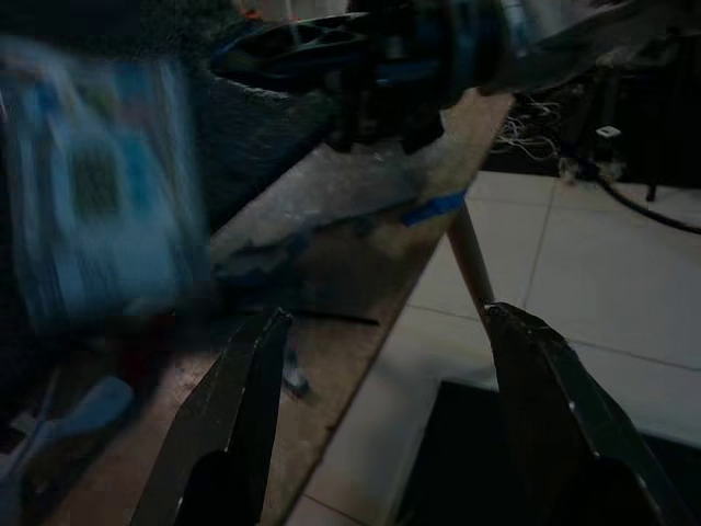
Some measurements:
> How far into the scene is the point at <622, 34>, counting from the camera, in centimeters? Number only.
22.4
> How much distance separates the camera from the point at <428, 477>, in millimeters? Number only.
846
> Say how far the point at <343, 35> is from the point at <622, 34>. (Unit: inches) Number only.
5.5
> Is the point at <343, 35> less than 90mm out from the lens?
Nope.
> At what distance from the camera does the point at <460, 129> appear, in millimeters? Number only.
445
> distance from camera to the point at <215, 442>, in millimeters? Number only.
65
